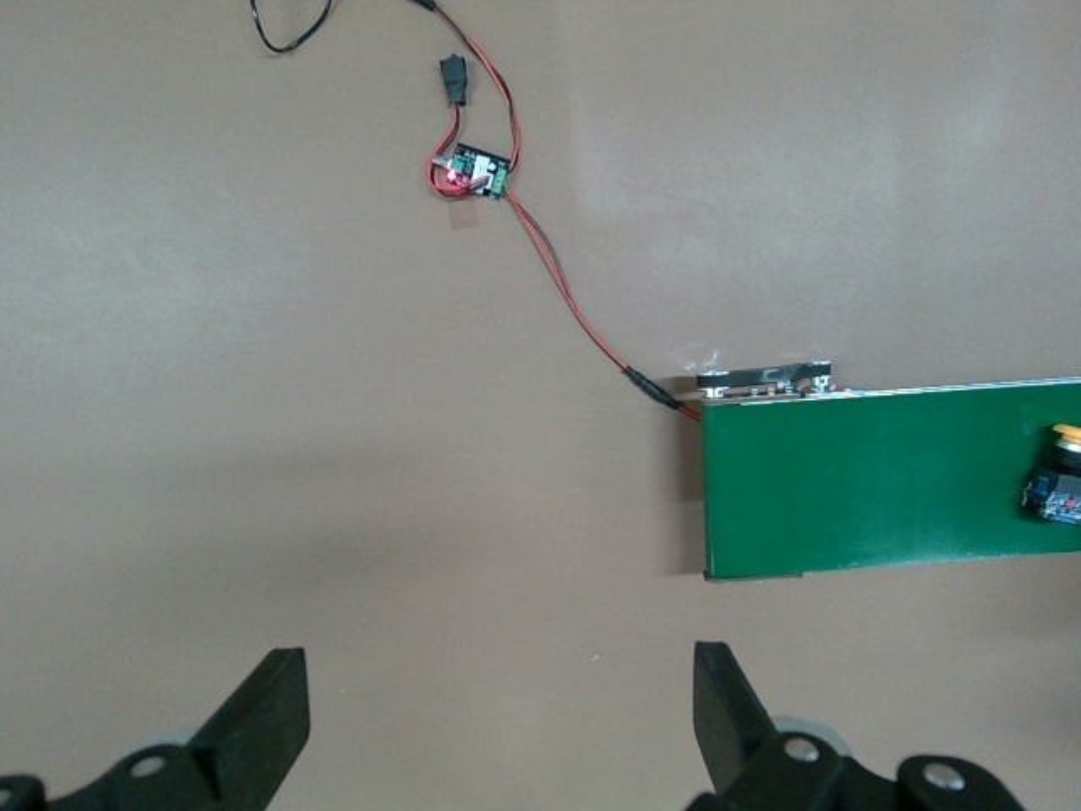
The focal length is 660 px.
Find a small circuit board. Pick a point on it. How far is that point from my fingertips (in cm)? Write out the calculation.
Where the fingertips would meet: pixel (504, 660), depth ≈ 16.4 cm
Small circuit board: pixel (470, 168), depth ≈ 56.5 cm
Ahead = object depth - fingertip depth = 56.5 - 16.4 = 40.1 cm
Right of the fingertips ≈ -5.5 cm
Down from the fingertips ≈ -27.4 cm
Distance = √(ahead² + right² + down²) = √(40.1² + (-5.5)² + (-27.4)²) = 48.9 cm
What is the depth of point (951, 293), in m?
0.592
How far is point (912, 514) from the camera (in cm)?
54.7
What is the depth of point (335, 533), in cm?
61.8
